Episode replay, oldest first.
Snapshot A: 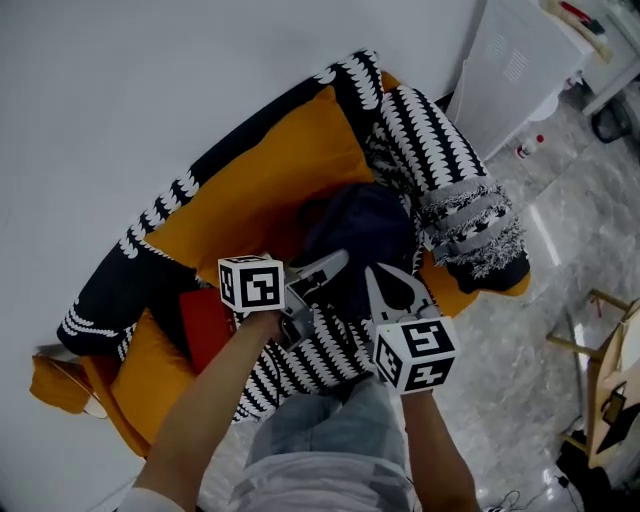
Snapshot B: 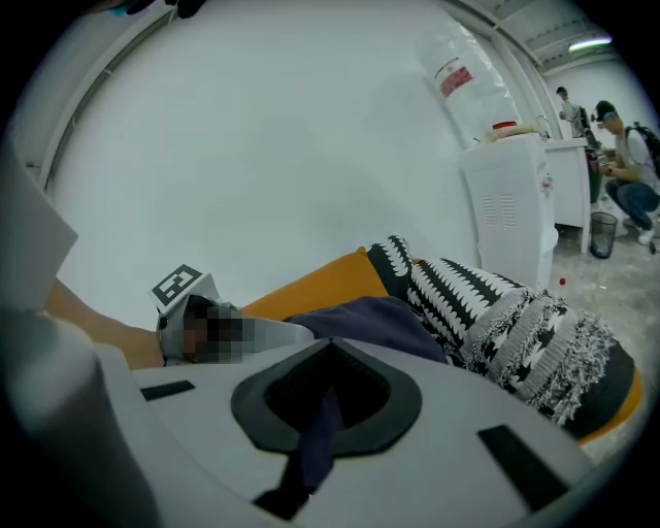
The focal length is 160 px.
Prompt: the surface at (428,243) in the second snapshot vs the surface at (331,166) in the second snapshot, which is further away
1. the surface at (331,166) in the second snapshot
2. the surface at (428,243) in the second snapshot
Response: 2. the surface at (428,243) in the second snapshot

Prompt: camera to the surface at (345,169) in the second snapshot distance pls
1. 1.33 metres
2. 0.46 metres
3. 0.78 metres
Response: 2. 0.46 metres

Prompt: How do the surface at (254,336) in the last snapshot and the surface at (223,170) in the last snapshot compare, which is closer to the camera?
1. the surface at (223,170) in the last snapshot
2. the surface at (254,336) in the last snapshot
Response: 2. the surface at (254,336) in the last snapshot

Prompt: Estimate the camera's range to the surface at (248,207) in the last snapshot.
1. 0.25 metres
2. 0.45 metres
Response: 2. 0.45 metres

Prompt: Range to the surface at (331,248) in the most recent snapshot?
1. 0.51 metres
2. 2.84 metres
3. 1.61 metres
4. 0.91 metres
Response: 1. 0.51 metres

